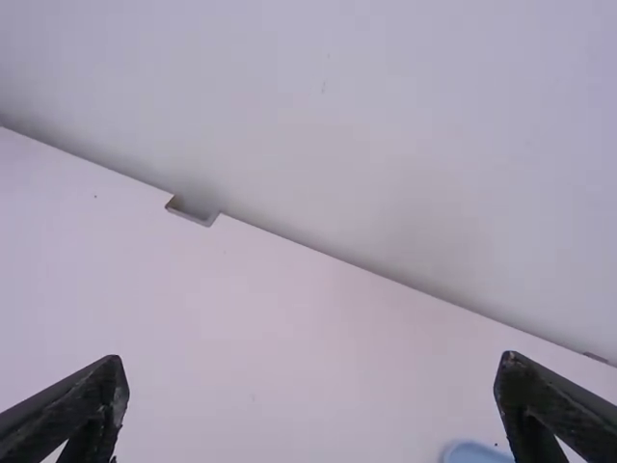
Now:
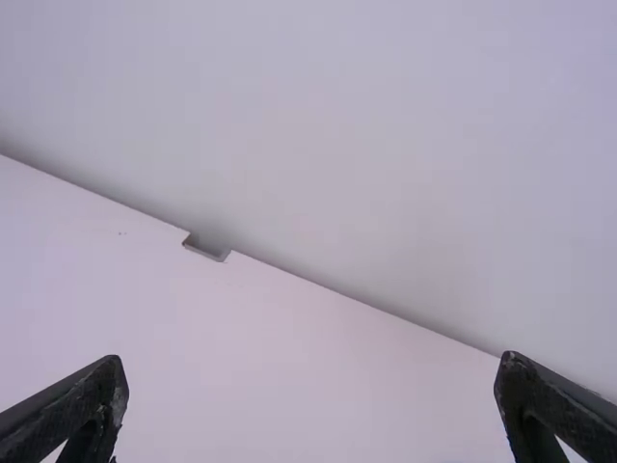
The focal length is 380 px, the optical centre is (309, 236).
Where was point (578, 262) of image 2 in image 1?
[597, 222]
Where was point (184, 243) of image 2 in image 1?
[167, 206]
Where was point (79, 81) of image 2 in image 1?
[35, 19]
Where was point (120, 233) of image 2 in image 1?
[96, 196]
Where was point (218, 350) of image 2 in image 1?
[207, 321]
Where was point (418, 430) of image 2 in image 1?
[422, 400]
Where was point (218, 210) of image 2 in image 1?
[203, 170]
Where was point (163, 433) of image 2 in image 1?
[148, 411]
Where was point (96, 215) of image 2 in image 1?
[69, 176]
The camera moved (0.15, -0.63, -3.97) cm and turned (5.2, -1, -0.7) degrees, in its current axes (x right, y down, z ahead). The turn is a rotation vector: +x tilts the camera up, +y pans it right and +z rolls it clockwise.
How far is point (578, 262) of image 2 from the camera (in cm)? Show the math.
Same point in image 1: (597, 222)
Lens distortion: small
Without the rotation = (597, 222) rotated by (-5.2, 1, 0.7) degrees = (608, 260)
Parallax in x = 608 - 578 = 30 px
Pixels from centre = 608 - 309 = 299 px
Depth = (focal length * move right - pixels from centre * move ahead) / parallax = (380 * 0.15 - 299 * (-3.97)) / 30 = (57 - (-1187.03)) / 30 = 1244.03 / 30 = 41.5 cm
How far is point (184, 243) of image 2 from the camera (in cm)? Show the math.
Same point in image 1: (167, 206)
Lens distortion: small
Without the rotation = (167, 206) rotated by (-5.2, 1, 0.7) degrees = (175, 239)
Parallax in x = 175 - 184 = -9 px, too small to triangulate
Depth by eye ~ 53.4 cm
